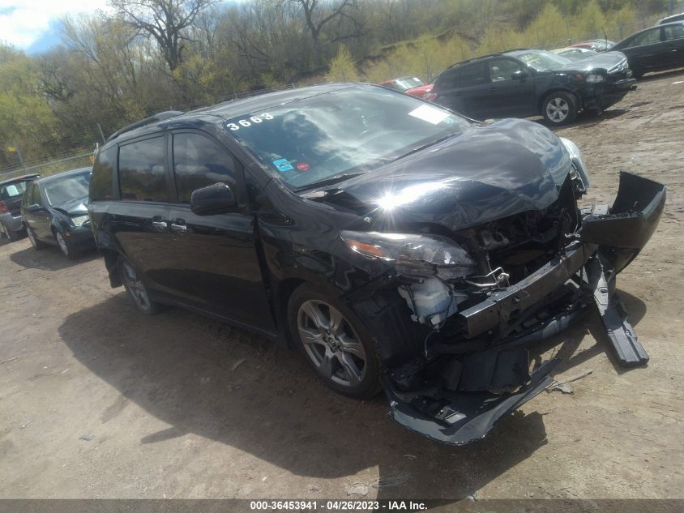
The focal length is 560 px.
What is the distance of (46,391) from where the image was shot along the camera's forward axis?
5045 millimetres

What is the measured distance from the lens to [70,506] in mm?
3339

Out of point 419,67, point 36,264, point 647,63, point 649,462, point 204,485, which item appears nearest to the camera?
point 649,462

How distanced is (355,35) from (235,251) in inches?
2094

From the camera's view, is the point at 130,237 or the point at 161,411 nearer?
the point at 161,411

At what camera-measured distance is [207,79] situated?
3729 cm

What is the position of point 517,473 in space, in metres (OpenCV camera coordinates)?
(0.84, 1.04, 2.67)

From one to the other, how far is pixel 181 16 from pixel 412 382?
1775 inches

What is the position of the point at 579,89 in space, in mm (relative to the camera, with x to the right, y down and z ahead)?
(4913, -3460, 11575)

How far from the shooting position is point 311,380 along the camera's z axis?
404 centimetres

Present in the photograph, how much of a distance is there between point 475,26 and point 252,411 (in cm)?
5474

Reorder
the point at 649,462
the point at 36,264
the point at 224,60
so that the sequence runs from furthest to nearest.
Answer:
the point at 224,60, the point at 36,264, the point at 649,462

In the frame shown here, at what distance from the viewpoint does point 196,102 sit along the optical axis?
3719cm

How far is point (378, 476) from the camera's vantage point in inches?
114

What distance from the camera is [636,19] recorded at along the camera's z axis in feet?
121

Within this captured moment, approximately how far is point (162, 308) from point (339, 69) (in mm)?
31730

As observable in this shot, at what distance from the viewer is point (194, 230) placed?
4.37m

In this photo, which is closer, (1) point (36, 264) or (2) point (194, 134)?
(2) point (194, 134)

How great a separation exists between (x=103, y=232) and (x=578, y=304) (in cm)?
493

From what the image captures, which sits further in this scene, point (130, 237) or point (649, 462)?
point (130, 237)

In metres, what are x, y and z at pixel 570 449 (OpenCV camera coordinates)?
(1.12, 0.95, 2.75)

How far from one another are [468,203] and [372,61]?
159ft

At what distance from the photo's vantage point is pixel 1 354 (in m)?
6.28
